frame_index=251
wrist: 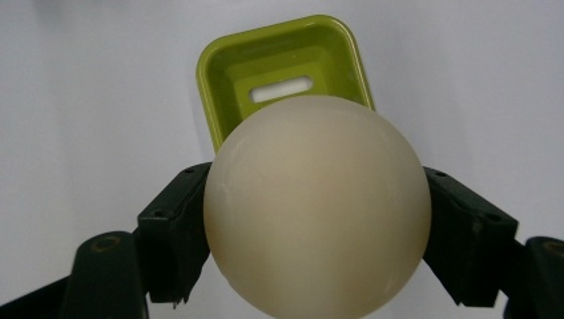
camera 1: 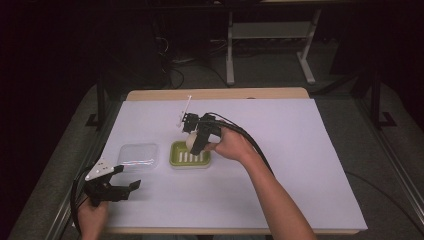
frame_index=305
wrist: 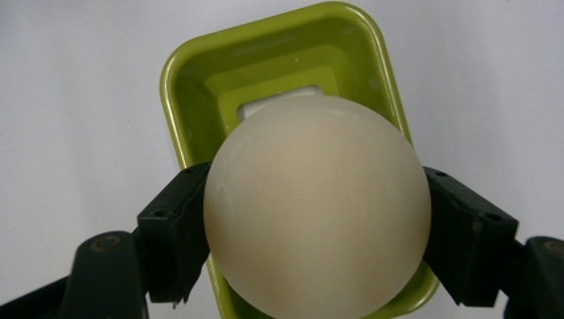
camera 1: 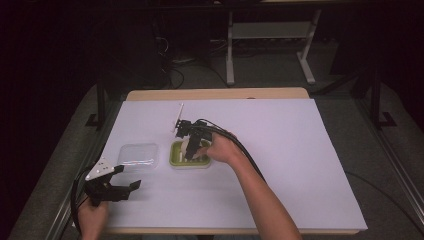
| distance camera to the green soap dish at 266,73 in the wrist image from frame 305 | 0.136 metres. |
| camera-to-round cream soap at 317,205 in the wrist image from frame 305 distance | 0.072 metres. |
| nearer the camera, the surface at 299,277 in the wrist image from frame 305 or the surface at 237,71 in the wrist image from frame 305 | The surface at 299,277 in the wrist image from frame 305. |
